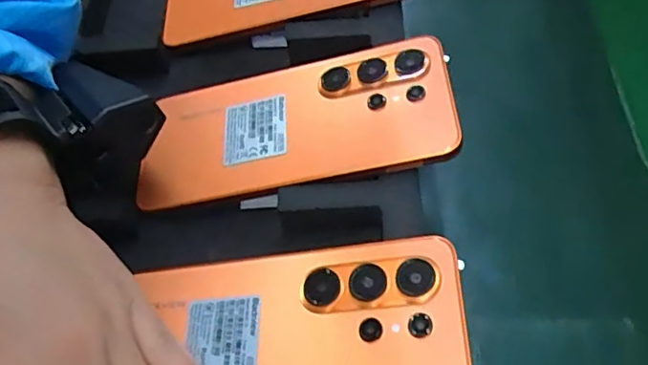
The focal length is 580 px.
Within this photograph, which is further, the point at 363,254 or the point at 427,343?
the point at 363,254

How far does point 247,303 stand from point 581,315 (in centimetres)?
19.6

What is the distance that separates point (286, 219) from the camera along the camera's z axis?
0.969 feet

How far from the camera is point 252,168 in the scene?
295mm

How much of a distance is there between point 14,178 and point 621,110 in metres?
0.376

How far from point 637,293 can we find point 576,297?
0.034 metres

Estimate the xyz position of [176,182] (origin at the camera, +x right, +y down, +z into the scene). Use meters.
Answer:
(-0.078, 0.000, 0.303)

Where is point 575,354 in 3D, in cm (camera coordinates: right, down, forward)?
(13.8, 9.4, 31.6)

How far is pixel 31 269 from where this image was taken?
0.220 m

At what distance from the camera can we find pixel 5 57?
267 mm

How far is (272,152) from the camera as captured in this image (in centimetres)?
29.8

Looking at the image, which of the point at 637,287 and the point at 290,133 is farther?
the point at 637,287

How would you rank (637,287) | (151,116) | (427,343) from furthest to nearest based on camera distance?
1. (637,287)
2. (151,116)
3. (427,343)

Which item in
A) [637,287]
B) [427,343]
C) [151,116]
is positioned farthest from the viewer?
[637,287]

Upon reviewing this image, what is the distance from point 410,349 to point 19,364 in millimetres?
143

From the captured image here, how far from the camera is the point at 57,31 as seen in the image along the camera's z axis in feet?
0.986

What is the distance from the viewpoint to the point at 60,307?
0.716 feet

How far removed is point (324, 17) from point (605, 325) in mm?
240

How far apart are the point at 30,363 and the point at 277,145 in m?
0.148

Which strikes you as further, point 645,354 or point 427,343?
point 645,354

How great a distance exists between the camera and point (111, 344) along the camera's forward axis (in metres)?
0.223

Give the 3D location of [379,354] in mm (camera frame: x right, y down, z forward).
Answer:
(22, 68, 228)

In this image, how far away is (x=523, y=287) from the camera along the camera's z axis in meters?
0.343
